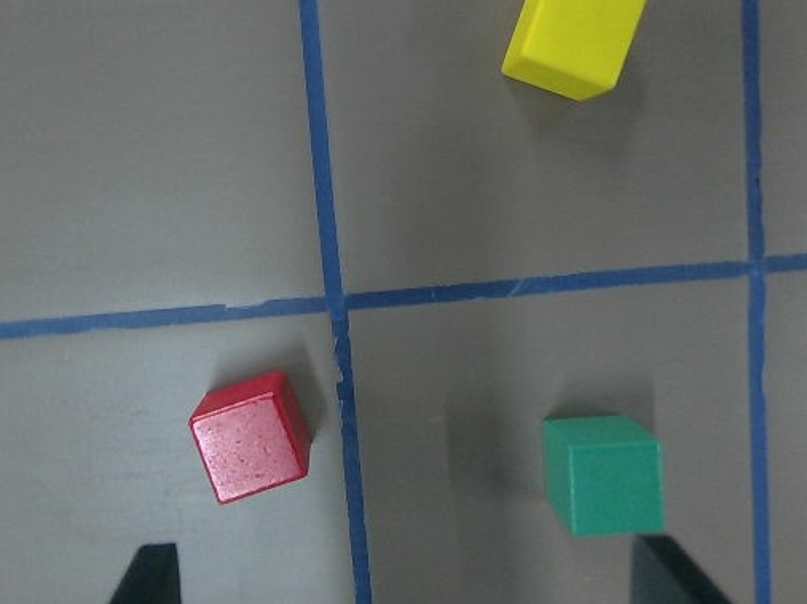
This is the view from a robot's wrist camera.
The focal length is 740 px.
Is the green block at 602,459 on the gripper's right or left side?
right
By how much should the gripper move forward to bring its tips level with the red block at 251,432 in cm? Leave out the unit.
21
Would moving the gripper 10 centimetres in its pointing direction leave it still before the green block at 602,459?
yes
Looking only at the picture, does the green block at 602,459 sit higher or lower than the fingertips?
higher
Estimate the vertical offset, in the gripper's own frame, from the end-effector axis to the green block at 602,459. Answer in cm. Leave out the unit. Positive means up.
-5
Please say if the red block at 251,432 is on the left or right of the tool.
left
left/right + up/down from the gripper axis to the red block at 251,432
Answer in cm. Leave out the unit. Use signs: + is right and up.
[-6, -4]
